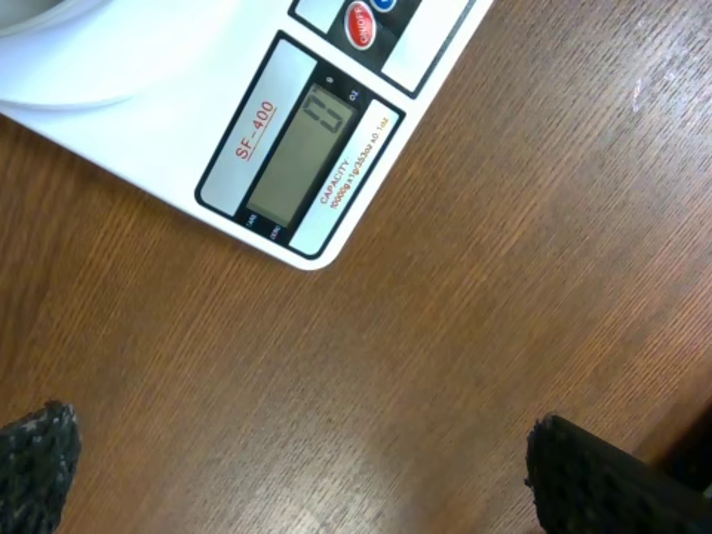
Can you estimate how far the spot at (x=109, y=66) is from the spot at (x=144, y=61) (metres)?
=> Around 0.011 metres.
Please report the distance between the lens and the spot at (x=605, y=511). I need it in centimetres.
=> The spot at (x=605, y=511) sits about 7.8 centimetres away.
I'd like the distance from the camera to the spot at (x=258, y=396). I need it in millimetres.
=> It's roughly 228 millimetres from the lens.
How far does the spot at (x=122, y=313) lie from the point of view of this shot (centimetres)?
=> Estimated at 20.7 centimetres.
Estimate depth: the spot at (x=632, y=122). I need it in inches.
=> Depth: 8.5 inches.
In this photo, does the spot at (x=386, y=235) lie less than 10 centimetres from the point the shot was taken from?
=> No
